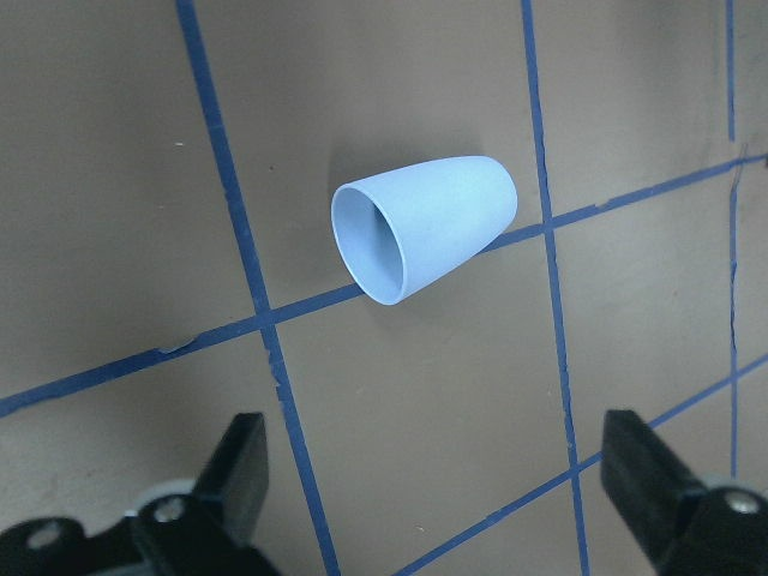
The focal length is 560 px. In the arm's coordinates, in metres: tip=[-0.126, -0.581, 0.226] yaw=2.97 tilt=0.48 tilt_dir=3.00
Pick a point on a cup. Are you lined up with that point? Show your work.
Cup: pixel (409, 222)
Where the gripper would land: (258, 289)
Gap right in the image ~ 0.067 m
Gap up in the image ~ 0.044 m
Image right, in the arm's axes = (cos(yaw), sin(yaw)) = (cos(2.97), sin(2.97)) = (-0.985, 0.171)
Image up, in the arm's axes = (-sin(yaw), cos(yaw)) = (-0.171, -0.985)
Move = gap right * image right + gap up * image up = 0.067 * (-0.985, 0.171) + 0.044 * (-0.171, -0.985) = (-0.074, -0.032) m
New position = tip + move = (-0.126, -0.581) + (-0.074, -0.032) = (-0.200, -0.613) m
Distance to move = sqrt((-0.074)**2 + (-0.032)**2) = 0.081 m
Lined up (within 0.02 m)? 0.081 >= 0.02, so no
